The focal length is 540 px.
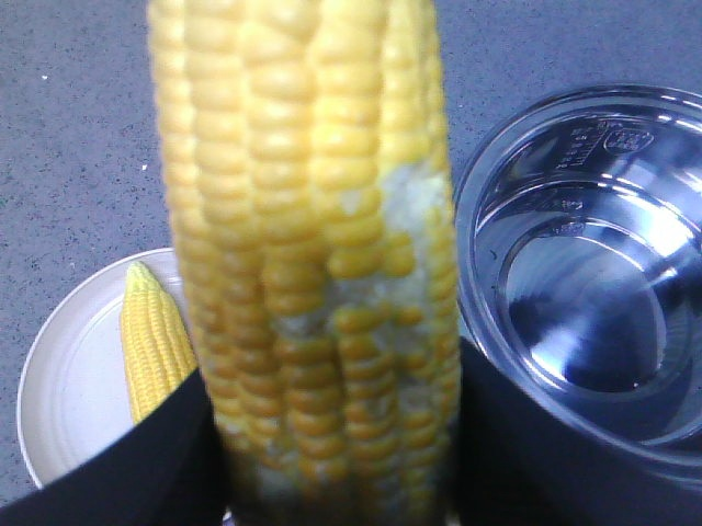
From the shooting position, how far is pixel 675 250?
1.297 feet

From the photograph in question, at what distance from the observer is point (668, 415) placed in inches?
13.97

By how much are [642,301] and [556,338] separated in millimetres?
72

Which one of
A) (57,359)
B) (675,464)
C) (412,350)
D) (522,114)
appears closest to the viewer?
(412,350)

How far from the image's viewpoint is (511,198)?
393 millimetres

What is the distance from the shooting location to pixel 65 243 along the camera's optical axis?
0.442 m

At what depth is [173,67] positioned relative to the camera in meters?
0.075

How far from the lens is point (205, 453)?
86mm

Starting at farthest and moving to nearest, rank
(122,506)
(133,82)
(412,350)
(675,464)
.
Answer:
(133,82) > (675,464) > (412,350) > (122,506)

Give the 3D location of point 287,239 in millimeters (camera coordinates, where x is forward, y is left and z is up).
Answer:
(76, 7, 1)

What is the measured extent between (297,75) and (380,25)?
0.042 feet

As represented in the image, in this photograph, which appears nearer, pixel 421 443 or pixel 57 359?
pixel 421 443

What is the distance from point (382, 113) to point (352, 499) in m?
0.063

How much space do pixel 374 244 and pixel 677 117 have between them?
356 millimetres

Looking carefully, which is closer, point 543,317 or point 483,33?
point 543,317

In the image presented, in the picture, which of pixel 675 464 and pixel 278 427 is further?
pixel 675 464

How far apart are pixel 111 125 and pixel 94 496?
475mm

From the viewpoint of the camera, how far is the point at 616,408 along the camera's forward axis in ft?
1.200

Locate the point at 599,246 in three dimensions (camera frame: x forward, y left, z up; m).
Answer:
(0.416, -0.199, -0.001)

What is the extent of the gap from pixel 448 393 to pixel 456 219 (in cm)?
23.0

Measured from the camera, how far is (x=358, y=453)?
0.089 m

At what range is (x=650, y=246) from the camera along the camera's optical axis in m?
0.404

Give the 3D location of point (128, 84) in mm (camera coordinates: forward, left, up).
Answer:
(503, 194, 148)
